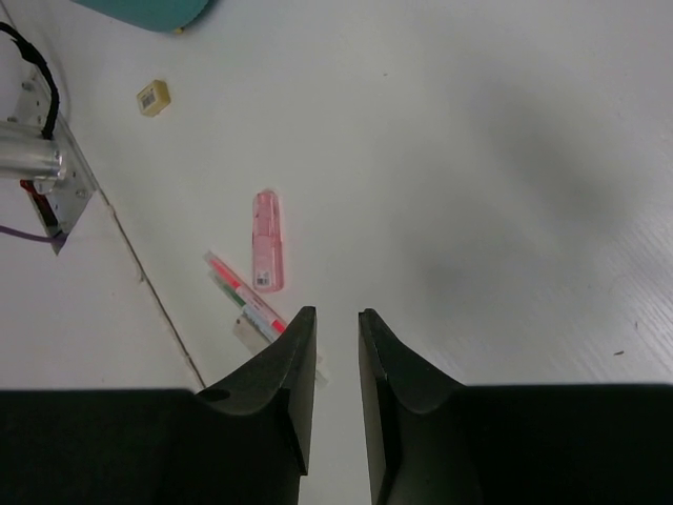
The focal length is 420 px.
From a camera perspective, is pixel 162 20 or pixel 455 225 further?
pixel 162 20

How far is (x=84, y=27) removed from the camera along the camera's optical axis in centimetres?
47.2

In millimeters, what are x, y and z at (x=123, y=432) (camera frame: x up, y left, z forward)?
(-14, 17, 32)

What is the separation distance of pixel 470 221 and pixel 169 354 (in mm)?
336

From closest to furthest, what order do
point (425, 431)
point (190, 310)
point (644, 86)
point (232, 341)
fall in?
point (425, 431), point (644, 86), point (232, 341), point (190, 310)

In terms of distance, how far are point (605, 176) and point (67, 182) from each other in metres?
0.56

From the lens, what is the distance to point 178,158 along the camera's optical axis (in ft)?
1.34

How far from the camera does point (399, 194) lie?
0.29 metres

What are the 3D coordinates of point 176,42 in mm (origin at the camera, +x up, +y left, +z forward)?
(208, 163, 397)

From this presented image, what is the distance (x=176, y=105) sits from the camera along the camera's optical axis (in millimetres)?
404

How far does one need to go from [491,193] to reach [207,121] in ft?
0.87

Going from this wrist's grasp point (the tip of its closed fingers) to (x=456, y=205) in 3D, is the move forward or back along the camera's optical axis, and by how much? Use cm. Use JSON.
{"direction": "forward", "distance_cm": 12.6}

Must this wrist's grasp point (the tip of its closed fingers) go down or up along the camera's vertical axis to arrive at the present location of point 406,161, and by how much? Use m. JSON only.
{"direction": "up", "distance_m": 0.089}

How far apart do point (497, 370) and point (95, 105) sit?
1.653 feet

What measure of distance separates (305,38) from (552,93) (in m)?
0.19

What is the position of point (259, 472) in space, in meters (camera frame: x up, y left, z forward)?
(-0.032, 0.013, 0.062)

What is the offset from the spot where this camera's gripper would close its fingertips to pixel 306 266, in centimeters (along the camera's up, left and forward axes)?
(1.4, 2.8, 19.1)

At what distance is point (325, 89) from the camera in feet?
1.04

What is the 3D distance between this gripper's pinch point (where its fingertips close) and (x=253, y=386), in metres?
0.07

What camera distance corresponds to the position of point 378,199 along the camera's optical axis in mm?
303

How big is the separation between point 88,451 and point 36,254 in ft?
2.19

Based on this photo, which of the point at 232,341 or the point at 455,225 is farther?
the point at 232,341

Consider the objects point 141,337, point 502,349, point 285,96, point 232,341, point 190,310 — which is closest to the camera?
point 502,349

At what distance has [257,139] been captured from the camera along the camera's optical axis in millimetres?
356

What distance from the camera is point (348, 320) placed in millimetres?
323

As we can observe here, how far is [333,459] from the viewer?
13.44 inches

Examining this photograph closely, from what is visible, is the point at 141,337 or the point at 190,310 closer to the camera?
the point at 190,310
